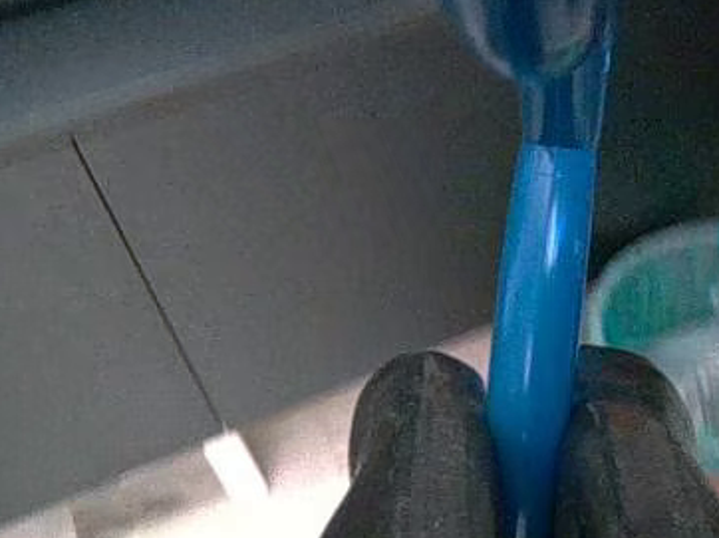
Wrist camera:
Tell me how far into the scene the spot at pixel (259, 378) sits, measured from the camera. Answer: 69.7 cm
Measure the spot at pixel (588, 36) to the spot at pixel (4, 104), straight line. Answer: 52.9 cm
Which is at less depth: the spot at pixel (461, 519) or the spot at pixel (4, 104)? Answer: the spot at pixel (461, 519)
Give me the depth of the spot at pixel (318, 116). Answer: 55.7 cm
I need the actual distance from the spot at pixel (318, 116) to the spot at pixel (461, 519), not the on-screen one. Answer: 50.9 cm
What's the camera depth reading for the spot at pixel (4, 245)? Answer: 54.0 cm
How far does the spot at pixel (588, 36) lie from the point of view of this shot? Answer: 7.0 cm
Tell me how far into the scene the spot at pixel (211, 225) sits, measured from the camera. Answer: 58.2 cm
